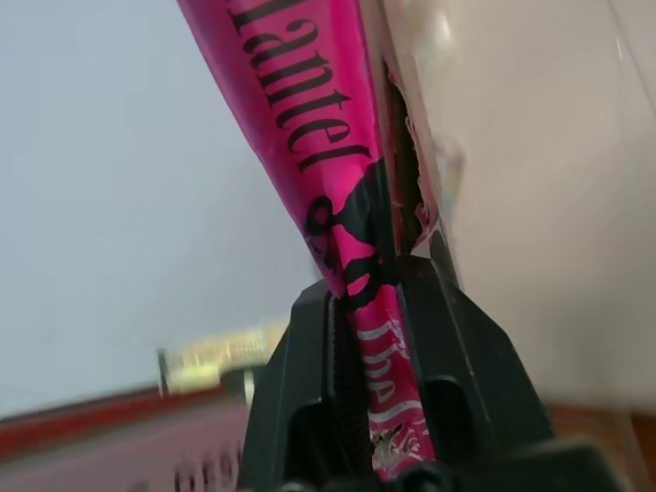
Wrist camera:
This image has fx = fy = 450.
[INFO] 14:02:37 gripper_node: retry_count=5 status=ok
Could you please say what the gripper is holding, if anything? A shiny pink printed wrapper
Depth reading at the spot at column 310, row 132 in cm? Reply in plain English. The depth is 6.7 centimeters.
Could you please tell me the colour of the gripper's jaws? Black
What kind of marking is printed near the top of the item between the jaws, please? Dark lettering
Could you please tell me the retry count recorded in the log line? The retry count recorded is 5.
